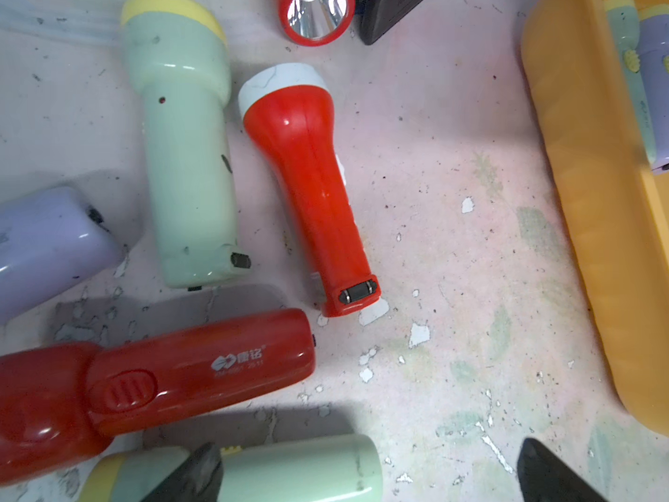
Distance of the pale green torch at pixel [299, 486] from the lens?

roughly 13.8 centimeters

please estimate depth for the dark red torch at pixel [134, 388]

roughly 12.8 centimeters

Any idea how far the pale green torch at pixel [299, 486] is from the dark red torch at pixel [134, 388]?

roughly 7.8 centimeters

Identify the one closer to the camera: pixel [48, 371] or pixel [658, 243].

pixel [48, 371]

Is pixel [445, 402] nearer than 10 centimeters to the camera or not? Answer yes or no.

no

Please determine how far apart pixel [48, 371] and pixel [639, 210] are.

roughly 29.0 centimeters

